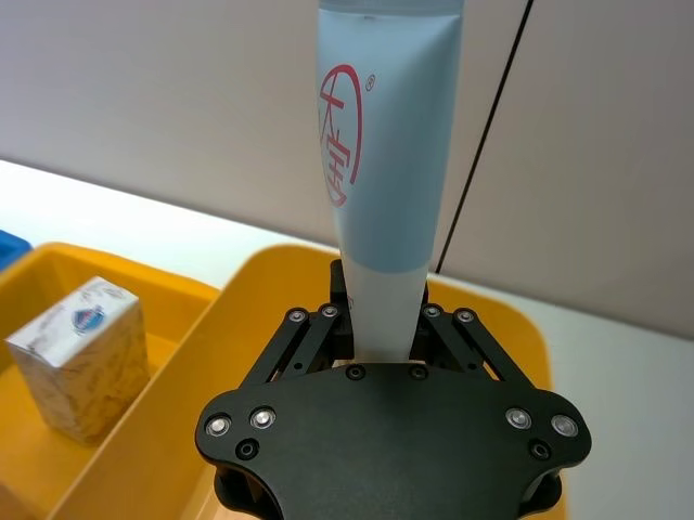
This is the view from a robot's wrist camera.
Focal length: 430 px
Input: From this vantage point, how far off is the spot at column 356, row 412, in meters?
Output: 0.11
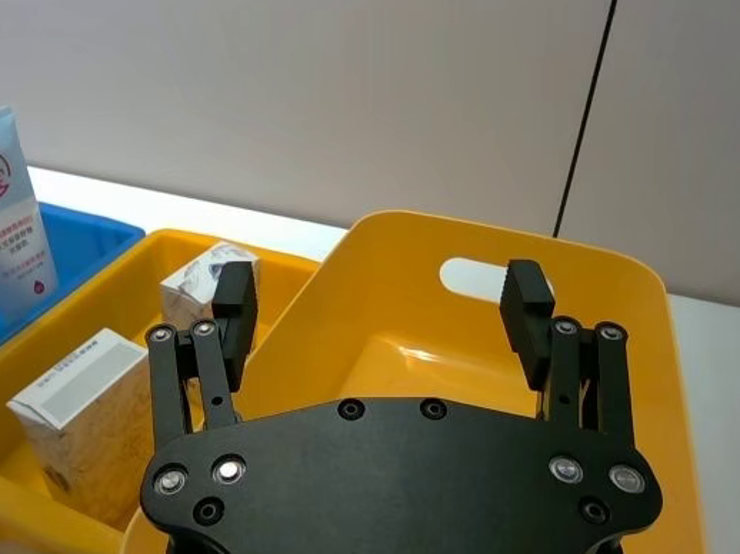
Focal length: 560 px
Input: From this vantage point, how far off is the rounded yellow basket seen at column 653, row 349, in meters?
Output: 0.30
